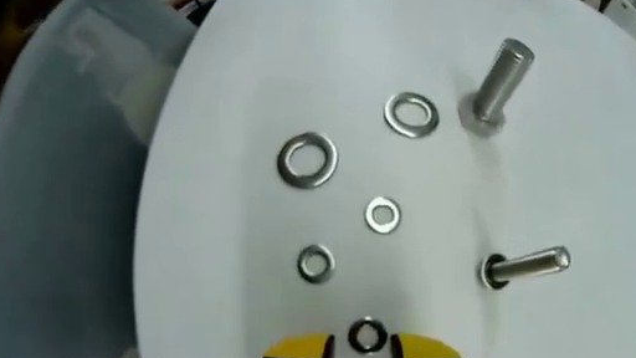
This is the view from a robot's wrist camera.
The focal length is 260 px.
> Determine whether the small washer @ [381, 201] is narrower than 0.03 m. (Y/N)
Y
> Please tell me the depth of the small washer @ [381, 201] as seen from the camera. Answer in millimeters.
about 140 mm
